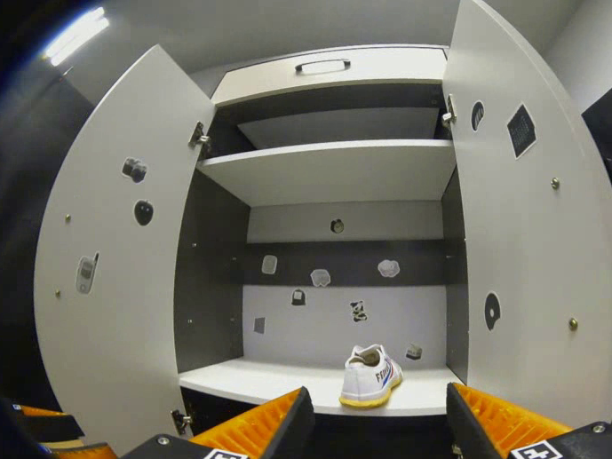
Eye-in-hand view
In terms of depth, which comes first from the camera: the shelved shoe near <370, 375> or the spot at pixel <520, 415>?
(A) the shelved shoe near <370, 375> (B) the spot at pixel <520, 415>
B
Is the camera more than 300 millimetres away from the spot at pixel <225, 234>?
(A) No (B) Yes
B
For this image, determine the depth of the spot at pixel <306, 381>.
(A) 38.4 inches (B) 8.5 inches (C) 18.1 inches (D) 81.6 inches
C
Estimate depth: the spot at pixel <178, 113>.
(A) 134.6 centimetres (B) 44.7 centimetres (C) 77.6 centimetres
B
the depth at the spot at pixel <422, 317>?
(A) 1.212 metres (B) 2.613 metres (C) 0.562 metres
C
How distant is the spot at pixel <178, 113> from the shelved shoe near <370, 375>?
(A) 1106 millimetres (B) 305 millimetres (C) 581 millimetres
C
